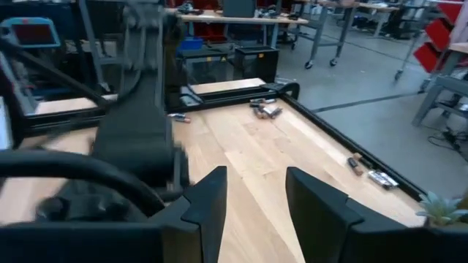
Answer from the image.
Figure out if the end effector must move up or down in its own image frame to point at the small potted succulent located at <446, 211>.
down
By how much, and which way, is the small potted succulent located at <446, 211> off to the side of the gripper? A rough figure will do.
right: 297 mm
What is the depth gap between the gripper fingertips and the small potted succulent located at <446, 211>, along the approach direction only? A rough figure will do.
184 mm
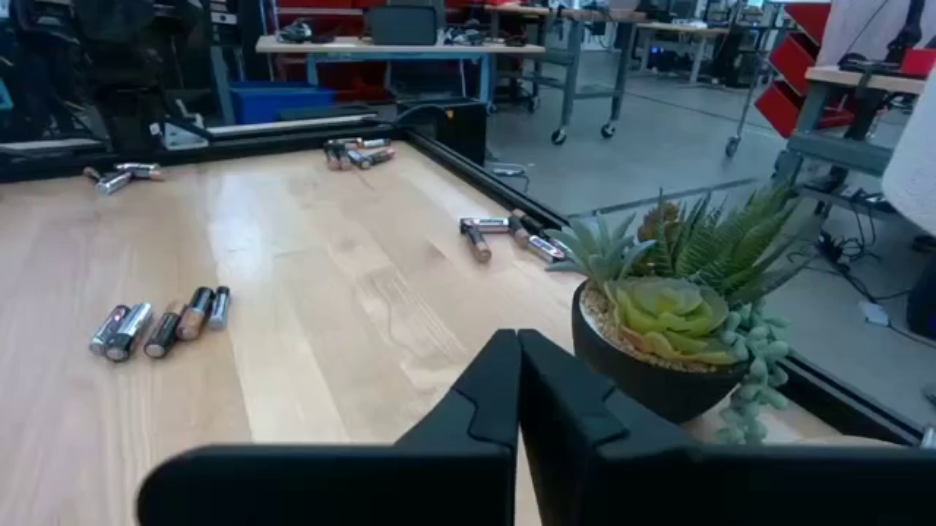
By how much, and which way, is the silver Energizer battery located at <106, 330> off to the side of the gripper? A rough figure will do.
left: 256 mm
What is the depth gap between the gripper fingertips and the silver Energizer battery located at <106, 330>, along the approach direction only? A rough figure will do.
183 mm
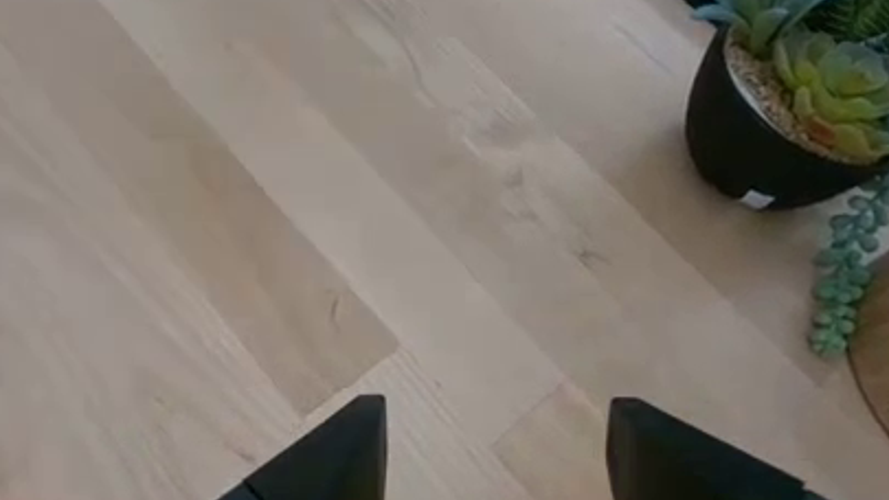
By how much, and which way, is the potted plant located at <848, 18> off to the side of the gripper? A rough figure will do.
right: 172 mm
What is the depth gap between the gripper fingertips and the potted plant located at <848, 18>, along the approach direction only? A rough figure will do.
238 mm
